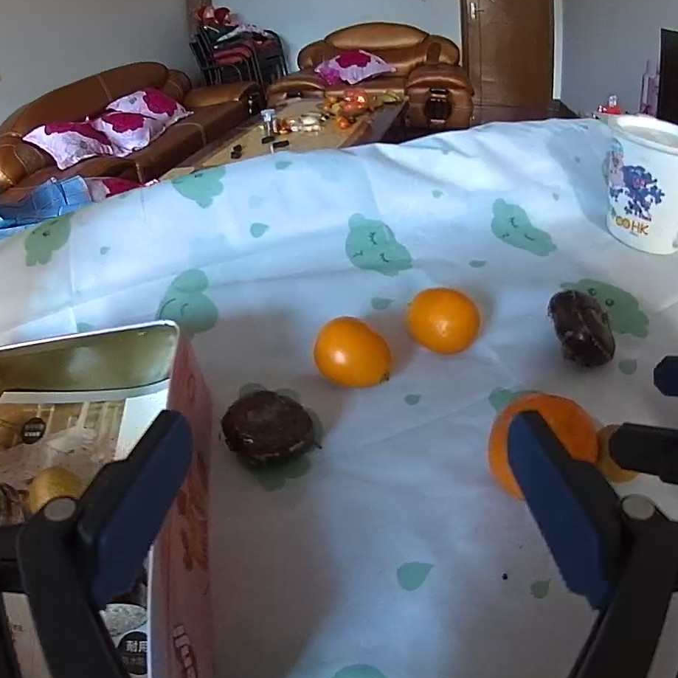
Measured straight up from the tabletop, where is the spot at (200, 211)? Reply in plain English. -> The spot at (200, 211) is 44mm above the tabletop.
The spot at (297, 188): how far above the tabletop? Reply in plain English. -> Measured up from the tabletop, the spot at (297, 188) is at 43mm.
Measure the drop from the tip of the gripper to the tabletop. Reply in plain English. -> To bring its tips level with the tabletop, the hand must descend 69mm.
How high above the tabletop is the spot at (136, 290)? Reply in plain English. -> Measured up from the tabletop, the spot at (136, 290) is at 16mm.
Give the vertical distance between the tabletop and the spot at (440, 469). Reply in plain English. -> Measured up from the tabletop, the spot at (440, 469) is at 0mm.
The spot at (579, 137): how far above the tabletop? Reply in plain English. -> Measured up from the tabletop, the spot at (579, 137) is at 50mm.
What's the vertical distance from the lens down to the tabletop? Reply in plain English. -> The camera is 174mm above the tabletop.
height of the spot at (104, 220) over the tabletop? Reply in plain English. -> Measured up from the tabletop, the spot at (104, 220) is at 53mm.
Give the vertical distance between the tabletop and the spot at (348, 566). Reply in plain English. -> Relative to the tabletop, the height of the spot at (348, 566) is 0mm.
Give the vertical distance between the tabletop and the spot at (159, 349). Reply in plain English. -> Measured up from the tabletop, the spot at (159, 349) is at 30mm.
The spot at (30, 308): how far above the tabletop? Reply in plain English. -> Measured up from the tabletop, the spot at (30, 308) is at 24mm.
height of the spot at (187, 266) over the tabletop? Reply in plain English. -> Measured up from the tabletop, the spot at (187, 266) is at 18mm.
